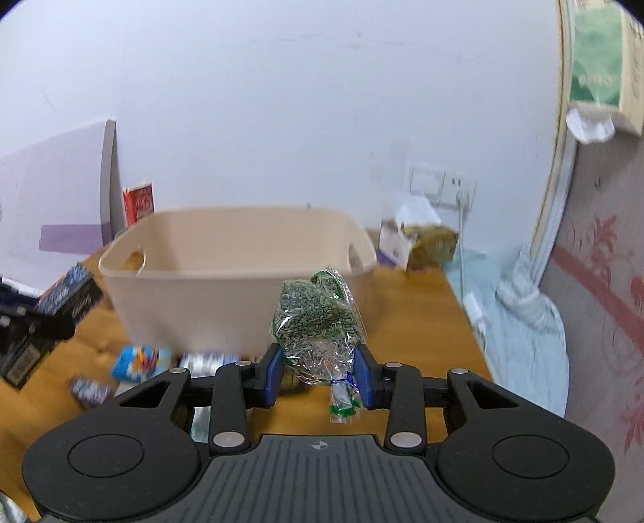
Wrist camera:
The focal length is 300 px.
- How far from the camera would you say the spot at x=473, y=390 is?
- 3.2 inches
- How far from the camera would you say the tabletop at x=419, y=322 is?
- 16.3 inches
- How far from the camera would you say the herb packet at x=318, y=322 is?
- 5.6 inches
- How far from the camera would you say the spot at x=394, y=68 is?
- 20.8 inches
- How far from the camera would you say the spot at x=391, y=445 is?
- 2.2 inches
